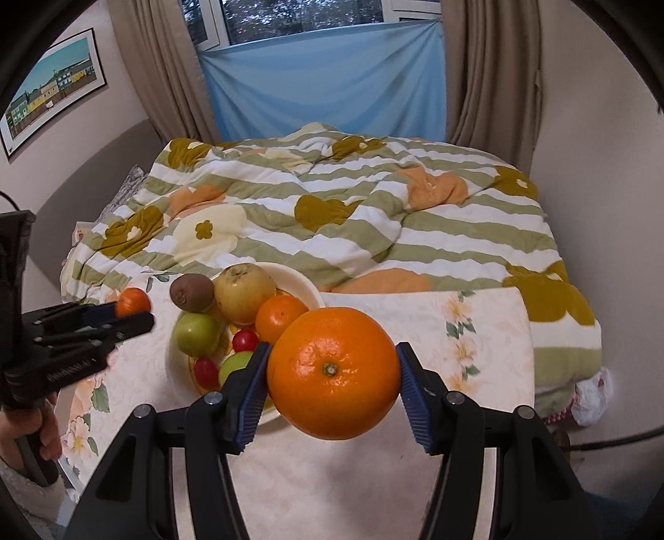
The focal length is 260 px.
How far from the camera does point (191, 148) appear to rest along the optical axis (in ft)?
2.866

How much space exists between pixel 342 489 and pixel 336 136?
1183mm

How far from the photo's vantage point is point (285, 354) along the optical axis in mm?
97

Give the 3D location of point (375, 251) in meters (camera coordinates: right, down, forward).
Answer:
(0.094, -0.073, 0.559)

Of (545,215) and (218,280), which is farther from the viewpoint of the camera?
(545,215)

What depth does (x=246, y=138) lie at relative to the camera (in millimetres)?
1350

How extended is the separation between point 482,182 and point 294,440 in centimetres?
86.8

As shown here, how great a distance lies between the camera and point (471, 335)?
253 mm

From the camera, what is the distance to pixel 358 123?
118.1 cm

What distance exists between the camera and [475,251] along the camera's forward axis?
1.779ft

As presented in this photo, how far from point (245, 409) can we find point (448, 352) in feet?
0.770

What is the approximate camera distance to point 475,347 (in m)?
0.243

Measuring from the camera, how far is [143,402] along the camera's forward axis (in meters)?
0.243

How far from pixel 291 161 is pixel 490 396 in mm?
955

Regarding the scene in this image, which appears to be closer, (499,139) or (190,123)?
(499,139)

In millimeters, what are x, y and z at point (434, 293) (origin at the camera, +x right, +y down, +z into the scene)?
(128, 12, 304)

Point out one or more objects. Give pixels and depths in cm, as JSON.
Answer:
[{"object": "large dimpled orange", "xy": [333, 371], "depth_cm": 8.9}]

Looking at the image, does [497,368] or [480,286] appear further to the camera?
[480,286]
